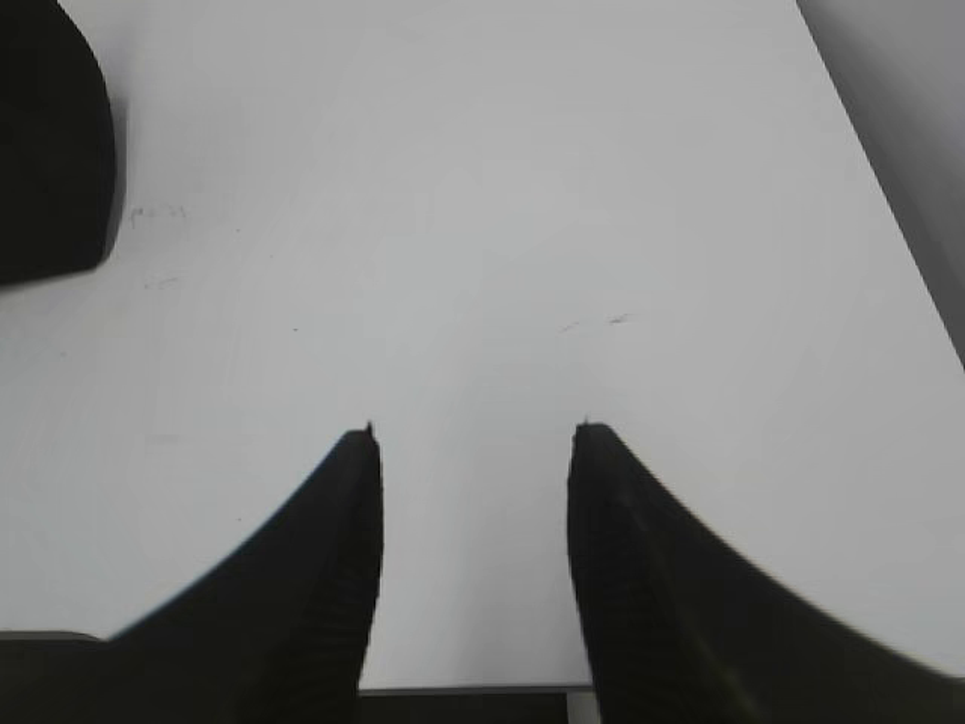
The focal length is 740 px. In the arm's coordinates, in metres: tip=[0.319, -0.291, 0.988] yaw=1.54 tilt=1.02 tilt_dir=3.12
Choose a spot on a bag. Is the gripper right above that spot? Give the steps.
Bag: at (53, 151)
Where the gripper would land: (476, 693)
Error right in the image ≈ -0.203 m
Error up in the image ≈ 0.235 m
Image right, in the arm's axes = (cos(yaw), sin(yaw)) = (cos(1.54), sin(1.54)) = (0.031, 1.000)
Image up, in the arm's axes = (-sin(yaw), cos(yaw)) = (-1.000, 0.031)
Move = error right * image right + error up * image up = -0.203 * (0.031, 1.000) + 0.235 * (-1.000, 0.031) = (-0.241, -0.196) m
Target = tip + move = (0.319, -0.291) + (-0.241, -0.196) = (0.078, -0.487) m
Distance to move = sqrt((-0.241)^2 + (-0.196)^2) = 0.311 m
Lined up (within 0.02 m)? 0.311 >= 0.02, so no
